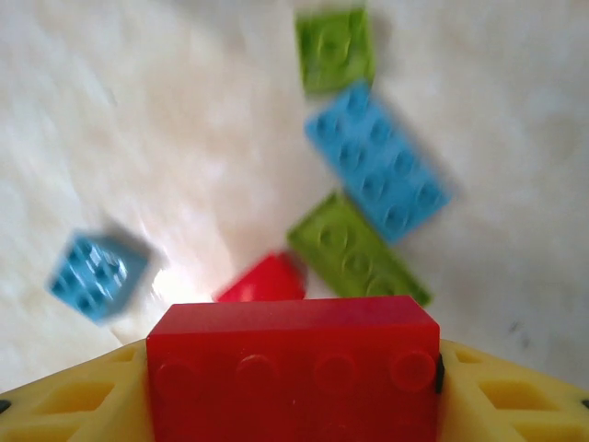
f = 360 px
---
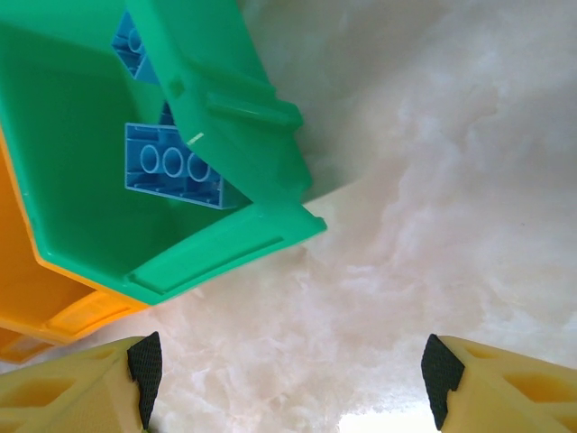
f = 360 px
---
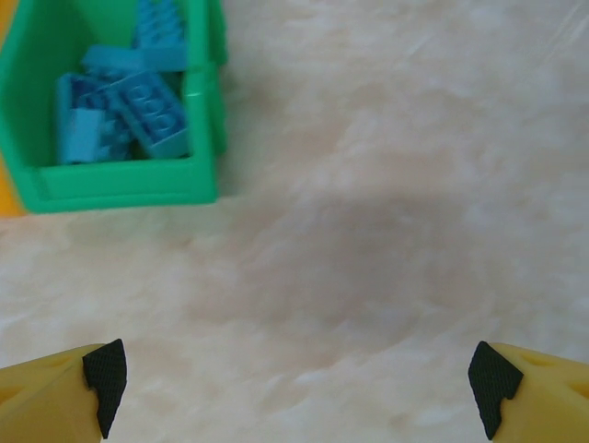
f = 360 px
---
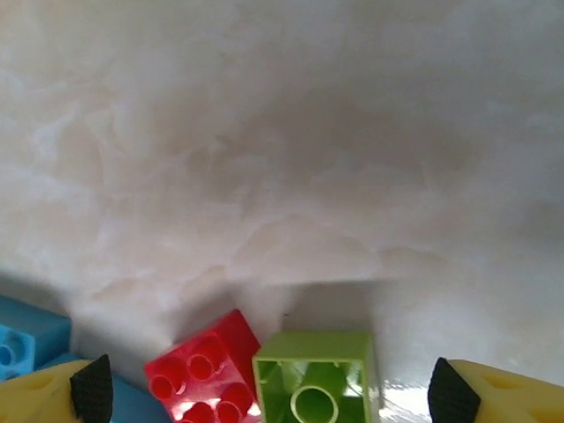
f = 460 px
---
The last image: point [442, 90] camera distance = 0.13 metres.
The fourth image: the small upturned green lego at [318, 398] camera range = 0.14 metres.
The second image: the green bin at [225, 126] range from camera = 0.12 metres.
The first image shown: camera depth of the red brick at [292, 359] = 0.07 metres.
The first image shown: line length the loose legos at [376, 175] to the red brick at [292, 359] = 0.10 metres.
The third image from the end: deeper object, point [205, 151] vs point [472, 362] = Point [205, 151].
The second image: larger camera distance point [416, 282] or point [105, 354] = Point [416, 282].
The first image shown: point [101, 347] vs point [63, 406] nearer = Point [63, 406].
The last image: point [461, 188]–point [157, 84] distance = 0.10 metres.
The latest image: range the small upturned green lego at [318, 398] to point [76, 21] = 0.15 metres.
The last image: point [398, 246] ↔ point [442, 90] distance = 0.05 metres.
